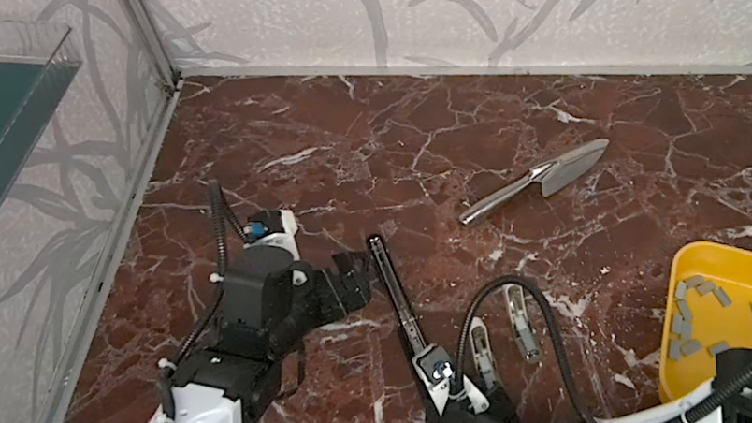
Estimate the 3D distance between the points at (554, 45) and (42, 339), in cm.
90.4
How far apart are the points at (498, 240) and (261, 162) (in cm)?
40.7
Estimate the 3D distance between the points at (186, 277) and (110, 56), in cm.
39.1
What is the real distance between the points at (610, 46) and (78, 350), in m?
0.968
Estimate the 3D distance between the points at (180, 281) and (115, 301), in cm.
8.9
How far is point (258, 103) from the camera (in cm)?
120.1
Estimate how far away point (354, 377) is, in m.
0.894
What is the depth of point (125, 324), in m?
0.938
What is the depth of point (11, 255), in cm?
87.0
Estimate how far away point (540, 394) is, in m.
0.876
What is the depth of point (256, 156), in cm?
112.2
